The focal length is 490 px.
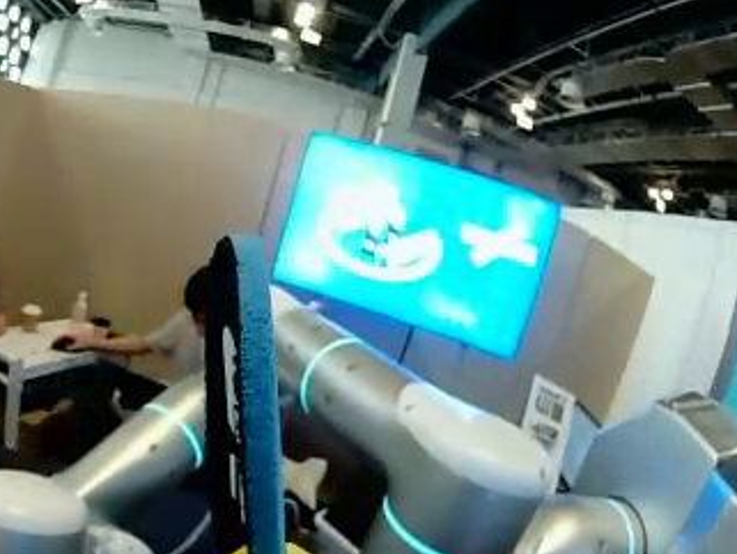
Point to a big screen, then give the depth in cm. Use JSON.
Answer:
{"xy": [428, 247], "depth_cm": 188.7}

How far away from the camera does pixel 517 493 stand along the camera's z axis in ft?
1.02

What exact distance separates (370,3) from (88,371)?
268.03 inches

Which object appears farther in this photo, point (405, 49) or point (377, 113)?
point (377, 113)

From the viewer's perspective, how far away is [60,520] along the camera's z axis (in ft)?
0.77

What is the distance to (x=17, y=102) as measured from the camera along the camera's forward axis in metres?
2.03

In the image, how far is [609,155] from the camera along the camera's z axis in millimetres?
7371

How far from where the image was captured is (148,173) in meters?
2.12

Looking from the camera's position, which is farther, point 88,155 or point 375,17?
point 375,17

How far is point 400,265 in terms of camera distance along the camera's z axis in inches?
75.33

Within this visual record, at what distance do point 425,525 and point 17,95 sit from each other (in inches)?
111.34

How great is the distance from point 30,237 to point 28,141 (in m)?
0.55

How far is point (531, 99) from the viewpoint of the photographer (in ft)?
24.74

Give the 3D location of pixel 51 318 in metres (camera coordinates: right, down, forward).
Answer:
(-1.604, 0.163, 2.098)

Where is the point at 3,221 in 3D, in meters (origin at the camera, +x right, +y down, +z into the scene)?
(-1.925, -0.388, 2.081)

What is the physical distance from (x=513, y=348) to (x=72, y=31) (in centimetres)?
856.6

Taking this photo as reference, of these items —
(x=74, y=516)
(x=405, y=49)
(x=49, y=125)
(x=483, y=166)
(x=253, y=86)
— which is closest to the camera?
(x=74, y=516)

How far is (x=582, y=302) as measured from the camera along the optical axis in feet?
8.11
